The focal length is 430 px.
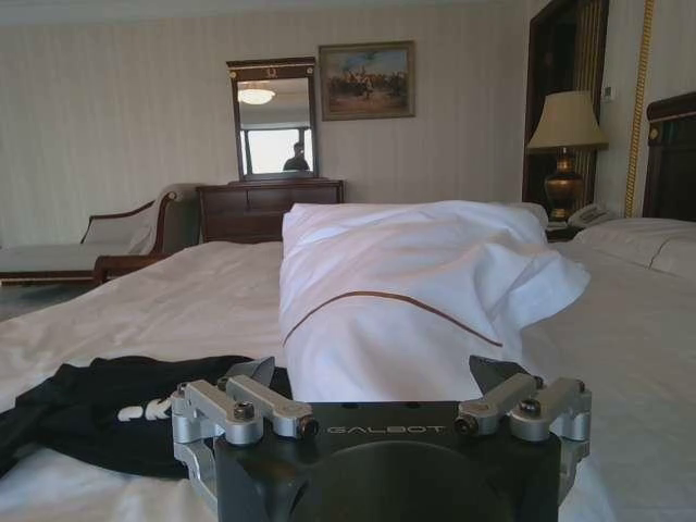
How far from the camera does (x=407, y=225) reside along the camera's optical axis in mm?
486

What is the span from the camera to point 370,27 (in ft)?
11.33

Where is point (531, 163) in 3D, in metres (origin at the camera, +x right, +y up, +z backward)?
(1.479, 0.836, -3.481)

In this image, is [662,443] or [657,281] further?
[657,281]

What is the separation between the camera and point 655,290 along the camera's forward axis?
1133 millimetres

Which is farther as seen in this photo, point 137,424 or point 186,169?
point 186,169

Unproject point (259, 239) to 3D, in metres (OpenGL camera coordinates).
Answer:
(-0.718, 0.207, -3.388)

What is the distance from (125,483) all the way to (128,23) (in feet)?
13.50

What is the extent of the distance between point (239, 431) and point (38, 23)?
4722mm

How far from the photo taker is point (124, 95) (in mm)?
3625

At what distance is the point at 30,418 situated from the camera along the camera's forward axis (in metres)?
0.49

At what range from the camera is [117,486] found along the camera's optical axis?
42.8cm

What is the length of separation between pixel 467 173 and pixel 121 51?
3.09 meters

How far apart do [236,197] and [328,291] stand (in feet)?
10.13

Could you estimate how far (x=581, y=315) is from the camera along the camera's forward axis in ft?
3.17

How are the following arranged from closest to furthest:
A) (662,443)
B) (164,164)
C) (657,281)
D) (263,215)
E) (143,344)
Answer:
1. (662,443)
2. (143,344)
3. (657,281)
4. (263,215)
5. (164,164)

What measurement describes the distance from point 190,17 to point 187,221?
168.2 centimetres

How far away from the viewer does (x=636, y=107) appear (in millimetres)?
2101

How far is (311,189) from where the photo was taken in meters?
3.29

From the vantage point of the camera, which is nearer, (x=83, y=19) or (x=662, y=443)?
(x=662, y=443)

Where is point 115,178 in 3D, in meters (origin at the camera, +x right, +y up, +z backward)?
(-2.085, 0.775, -3.781)

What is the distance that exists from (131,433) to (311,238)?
32.9 cm

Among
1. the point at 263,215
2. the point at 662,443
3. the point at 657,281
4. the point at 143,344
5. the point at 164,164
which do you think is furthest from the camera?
the point at 164,164
